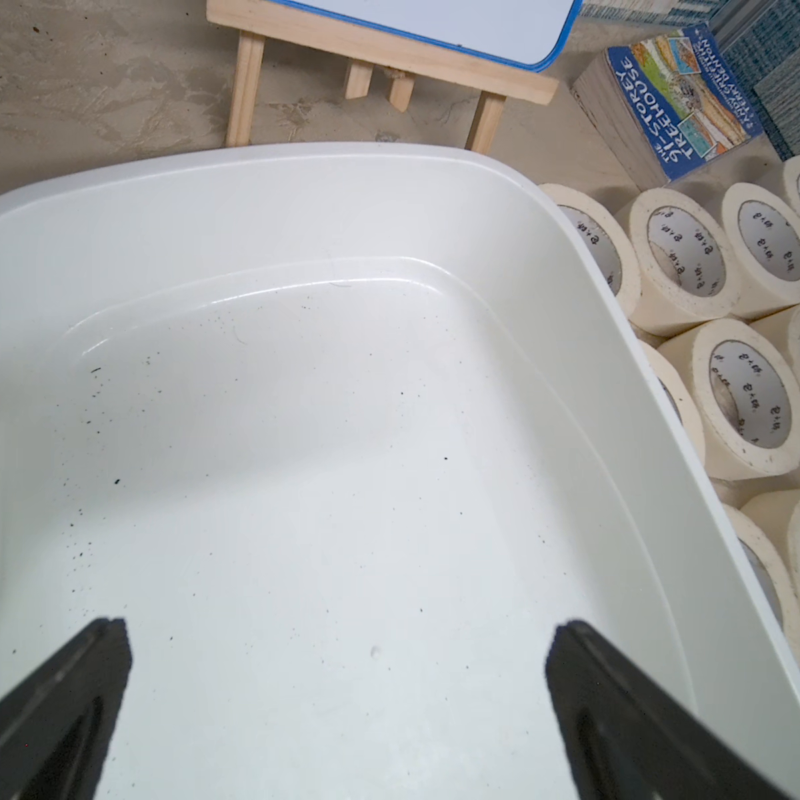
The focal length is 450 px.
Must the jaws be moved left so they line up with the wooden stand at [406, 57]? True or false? False
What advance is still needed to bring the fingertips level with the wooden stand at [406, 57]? Roughly 0.246 meters
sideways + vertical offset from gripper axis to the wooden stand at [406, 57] 0.035 meters to the right / 0.131 meters up
